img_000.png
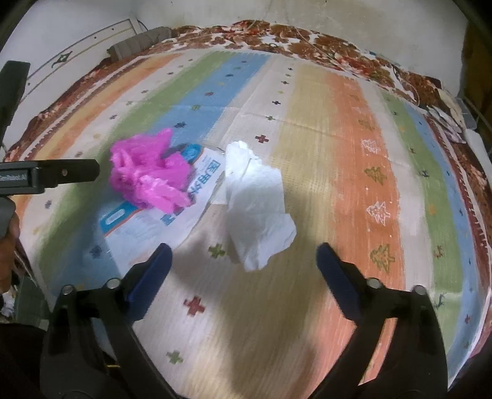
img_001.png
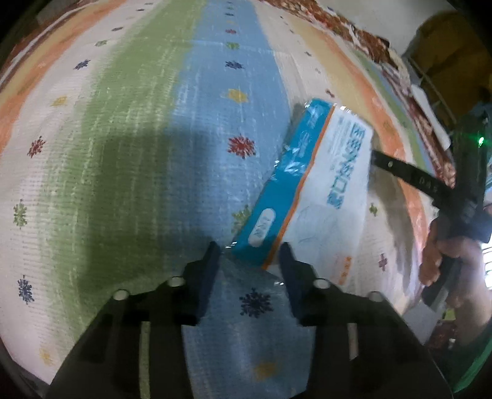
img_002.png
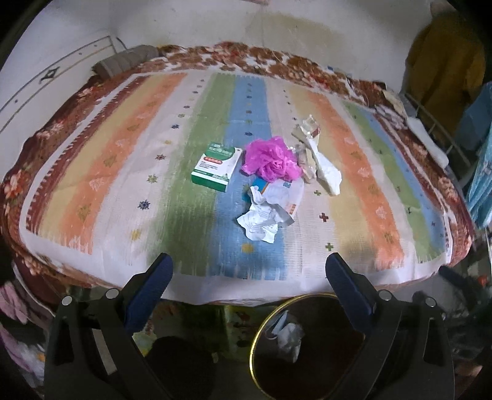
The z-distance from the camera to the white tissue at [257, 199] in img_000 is 18 cm.
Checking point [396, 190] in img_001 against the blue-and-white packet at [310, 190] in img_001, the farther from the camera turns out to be point [396, 190] in img_001.
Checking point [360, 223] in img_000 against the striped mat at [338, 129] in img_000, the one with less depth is point [360, 223] in img_000.
